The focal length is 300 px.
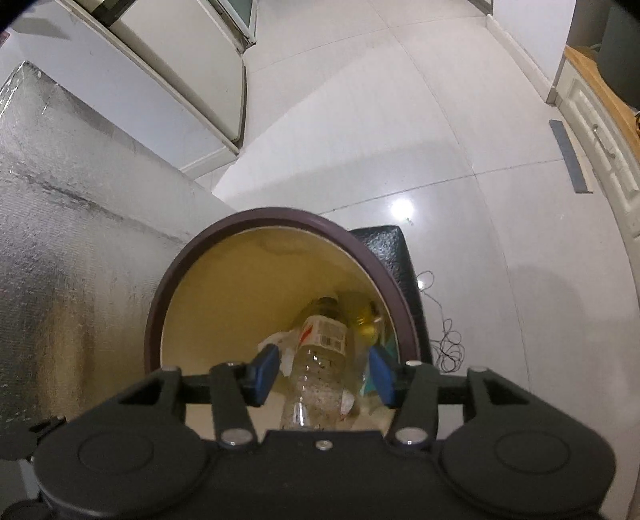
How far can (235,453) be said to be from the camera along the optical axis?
5.0 centimetres

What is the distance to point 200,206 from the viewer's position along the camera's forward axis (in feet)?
1.72

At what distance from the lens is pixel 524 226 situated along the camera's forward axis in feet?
2.07

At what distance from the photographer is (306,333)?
37.9 cm

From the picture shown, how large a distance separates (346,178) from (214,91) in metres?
0.54

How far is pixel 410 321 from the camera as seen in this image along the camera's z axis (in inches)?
7.17

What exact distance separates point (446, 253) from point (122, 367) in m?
0.69

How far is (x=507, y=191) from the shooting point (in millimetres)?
658

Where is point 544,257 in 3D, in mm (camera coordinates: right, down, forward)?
(545, -52, 601)

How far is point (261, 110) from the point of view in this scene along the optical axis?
973mm

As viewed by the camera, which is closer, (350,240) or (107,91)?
(350,240)

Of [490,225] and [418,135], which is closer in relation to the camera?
[490,225]

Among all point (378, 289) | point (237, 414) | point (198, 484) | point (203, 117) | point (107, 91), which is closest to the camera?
point (198, 484)

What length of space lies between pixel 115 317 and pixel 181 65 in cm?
75.0

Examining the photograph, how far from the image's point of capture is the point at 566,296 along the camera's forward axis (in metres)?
0.56

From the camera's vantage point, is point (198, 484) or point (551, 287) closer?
point (198, 484)

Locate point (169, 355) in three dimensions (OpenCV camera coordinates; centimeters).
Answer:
(-16.1, 8.0, 26.6)

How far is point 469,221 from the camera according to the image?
68.0cm

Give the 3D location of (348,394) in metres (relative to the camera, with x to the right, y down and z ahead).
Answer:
(0.025, 0.137, 0.330)

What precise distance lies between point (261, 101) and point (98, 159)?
86.5 cm

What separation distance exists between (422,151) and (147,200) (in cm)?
69.6

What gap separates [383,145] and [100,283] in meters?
0.78

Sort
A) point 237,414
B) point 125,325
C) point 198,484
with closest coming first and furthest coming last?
point 198,484
point 237,414
point 125,325
